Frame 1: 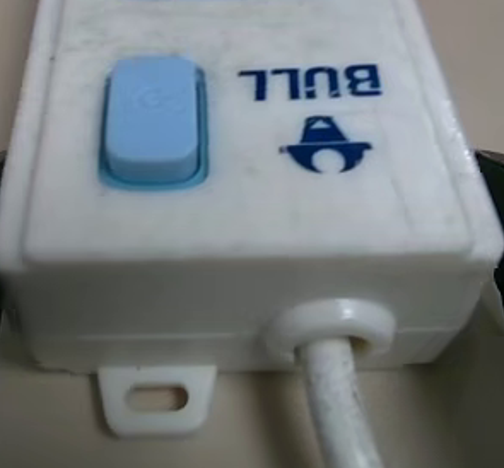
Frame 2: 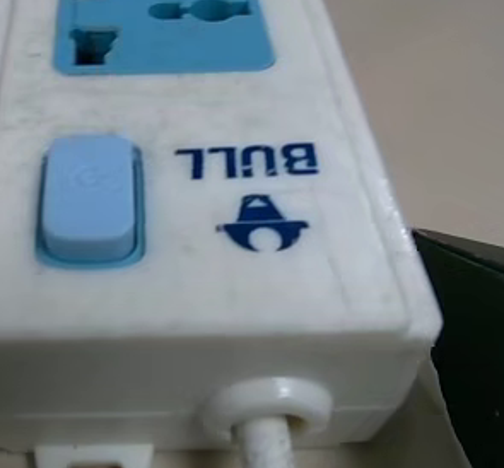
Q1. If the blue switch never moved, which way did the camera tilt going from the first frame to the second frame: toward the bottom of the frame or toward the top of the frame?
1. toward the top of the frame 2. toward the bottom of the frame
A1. 1

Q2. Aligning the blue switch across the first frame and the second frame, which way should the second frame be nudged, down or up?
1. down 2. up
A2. 2

